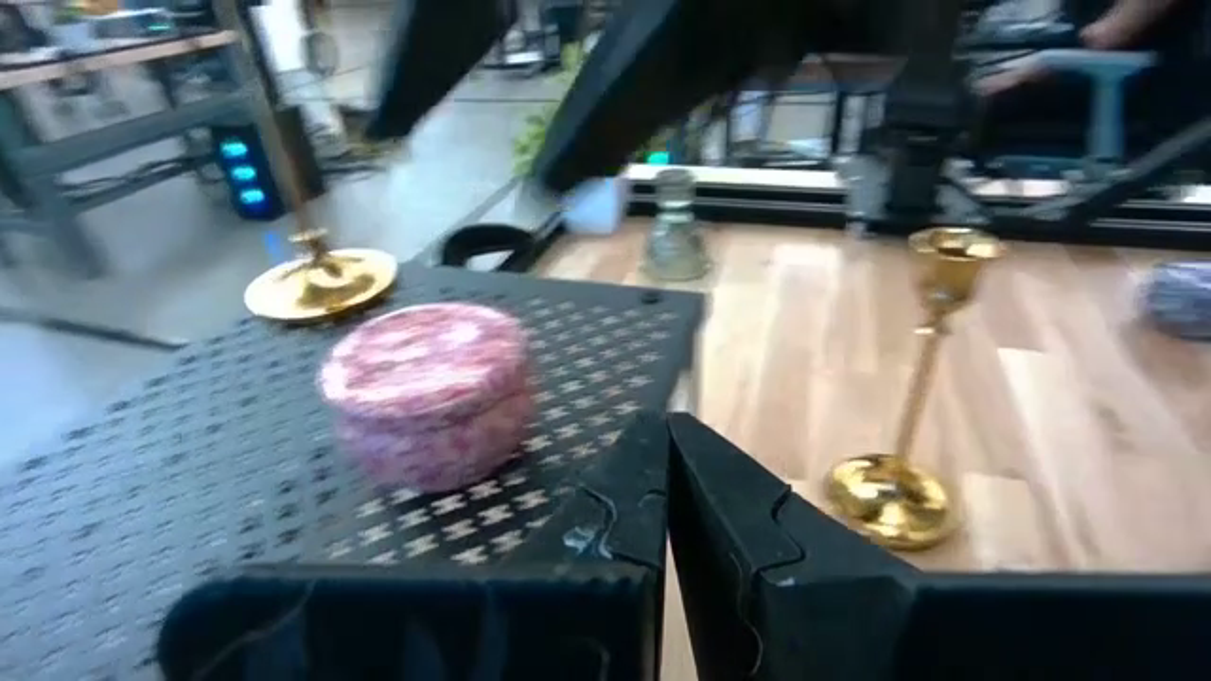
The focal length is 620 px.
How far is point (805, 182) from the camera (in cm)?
74.6
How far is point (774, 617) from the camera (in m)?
0.054
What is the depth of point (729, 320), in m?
0.529
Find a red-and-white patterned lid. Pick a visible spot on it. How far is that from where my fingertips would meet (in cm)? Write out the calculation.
Where the fingertips would meet: at (666, 453), depth: about 11.0 cm
Red-and-white patterned lid: at (426, 366), depth: about 18.6 cm
Ahead = object depth - fingertip depth = 18.6 - 11.0 = 7.6 cm
Right of the fingertips: about -6.6 cm
Down from the fingertips: about -1.3 cm
Straight-line distance = sqrt(ahead^2 + right^2 + down^2) = sqrt(7.6^2 + (-6.6)^2 + (-1.3)^2) = 10.1 cm
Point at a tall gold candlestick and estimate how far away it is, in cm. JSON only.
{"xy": [894, 502], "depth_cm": 34.2}
